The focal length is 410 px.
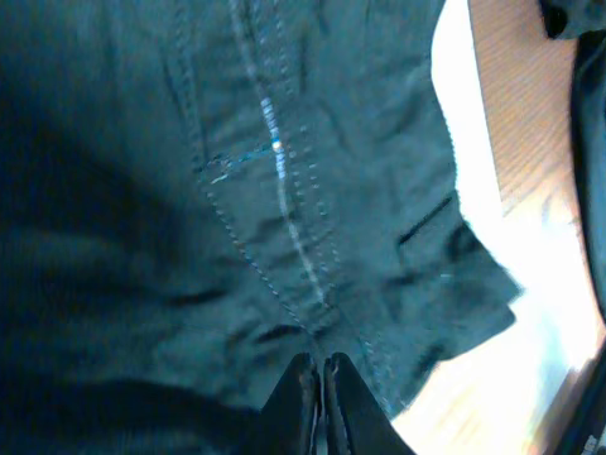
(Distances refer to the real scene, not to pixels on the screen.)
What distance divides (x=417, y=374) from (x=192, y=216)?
0.17 metres

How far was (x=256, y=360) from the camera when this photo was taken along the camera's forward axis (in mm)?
180

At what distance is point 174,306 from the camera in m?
0.16

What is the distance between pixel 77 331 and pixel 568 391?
41.5cm

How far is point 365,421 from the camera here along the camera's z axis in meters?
0.06

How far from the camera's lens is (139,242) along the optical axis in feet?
0.50

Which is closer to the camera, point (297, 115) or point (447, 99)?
point (297, 115)

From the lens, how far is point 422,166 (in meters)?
0.24

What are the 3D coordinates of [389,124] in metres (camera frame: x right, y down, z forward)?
(0.049, -0.058, 0.228)

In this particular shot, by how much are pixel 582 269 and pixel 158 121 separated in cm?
41.0

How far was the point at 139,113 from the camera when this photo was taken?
149 mm

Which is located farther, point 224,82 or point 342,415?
point 224,82

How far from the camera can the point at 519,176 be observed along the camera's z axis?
0.32 m

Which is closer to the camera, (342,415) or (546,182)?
(342,415)

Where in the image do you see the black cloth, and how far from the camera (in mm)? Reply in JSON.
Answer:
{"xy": [168, 190], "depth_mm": 156}

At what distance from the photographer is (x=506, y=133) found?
1.003 feet

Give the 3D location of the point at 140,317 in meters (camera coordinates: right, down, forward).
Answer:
(-0.059, 0.033, 0.151)

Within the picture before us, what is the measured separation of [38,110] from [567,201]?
0.40 metres
